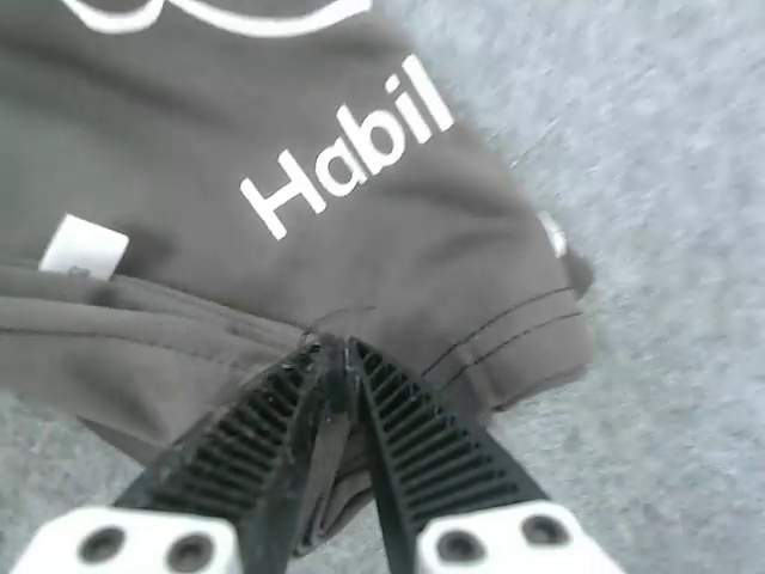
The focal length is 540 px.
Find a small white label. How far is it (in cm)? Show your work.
Position in the image: (84, 248)
Edges: (76, 274), (94, 224)
Span in the image = √((94 − 76)² + (274 − 224)²) = 53 px
Real span ≈ 1.5 cm
Distance from the camera = focal length × real span ÷ span in the image = 540 × 1.5 ÷ 53 = 15.3 cm
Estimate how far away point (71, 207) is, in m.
0.148
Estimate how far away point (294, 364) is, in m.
0.120
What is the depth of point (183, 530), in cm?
7.3
